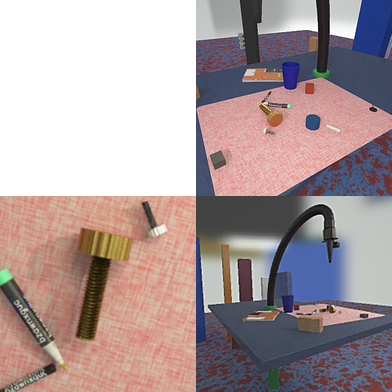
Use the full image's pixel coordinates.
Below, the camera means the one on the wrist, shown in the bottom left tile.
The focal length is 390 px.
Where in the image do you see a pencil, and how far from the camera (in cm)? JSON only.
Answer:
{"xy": [18, 385], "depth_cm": 40.0}

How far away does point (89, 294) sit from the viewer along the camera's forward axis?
1.192 ft

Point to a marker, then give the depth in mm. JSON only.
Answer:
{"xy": [28, 314], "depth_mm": 381}

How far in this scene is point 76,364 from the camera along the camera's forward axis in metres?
0.41

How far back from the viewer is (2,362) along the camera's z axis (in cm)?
40.6

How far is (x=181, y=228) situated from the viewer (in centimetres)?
38.0

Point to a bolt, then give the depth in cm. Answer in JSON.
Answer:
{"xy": [98, 274], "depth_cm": 35.9}

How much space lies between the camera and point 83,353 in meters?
0.40

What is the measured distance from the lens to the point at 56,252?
386 mm

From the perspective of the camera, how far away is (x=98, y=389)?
0.41 metres

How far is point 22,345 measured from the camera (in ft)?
1.32
